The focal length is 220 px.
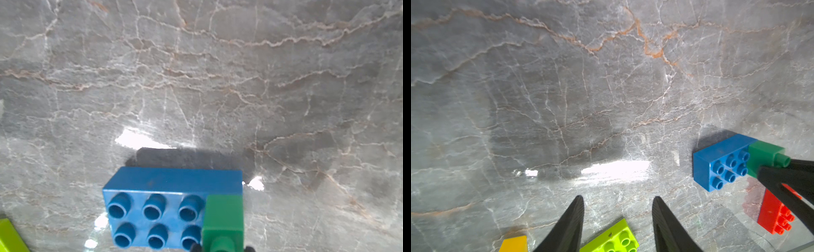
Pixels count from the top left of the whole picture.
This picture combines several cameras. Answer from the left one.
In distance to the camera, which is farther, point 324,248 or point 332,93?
point 324,248

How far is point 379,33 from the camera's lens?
85 mm

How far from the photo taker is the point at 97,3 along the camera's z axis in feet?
0.330

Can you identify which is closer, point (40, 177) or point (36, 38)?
point (36, 38)

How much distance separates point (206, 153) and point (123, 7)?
7.0cm

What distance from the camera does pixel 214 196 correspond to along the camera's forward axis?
10.0 cm

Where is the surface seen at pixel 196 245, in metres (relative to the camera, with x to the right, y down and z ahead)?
(-0.002, 0.047, 0.095)

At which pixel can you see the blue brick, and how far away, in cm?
(158,207), 10.1 cm

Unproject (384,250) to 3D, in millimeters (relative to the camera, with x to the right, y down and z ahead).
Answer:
(103, 65, 116)

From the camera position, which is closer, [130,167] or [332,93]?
[332,93]

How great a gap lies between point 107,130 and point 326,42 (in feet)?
0.357

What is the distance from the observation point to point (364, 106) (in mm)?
94

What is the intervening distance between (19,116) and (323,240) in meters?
0.174

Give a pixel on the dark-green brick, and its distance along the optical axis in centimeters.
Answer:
(223, 224), 8.7 centimeters

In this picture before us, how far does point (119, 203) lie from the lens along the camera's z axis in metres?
0.103

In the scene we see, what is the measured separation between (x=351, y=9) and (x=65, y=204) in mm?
173

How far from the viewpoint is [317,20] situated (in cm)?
8.8

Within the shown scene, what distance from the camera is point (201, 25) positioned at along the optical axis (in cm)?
9.6

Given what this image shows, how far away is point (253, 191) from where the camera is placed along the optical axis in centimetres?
11.7
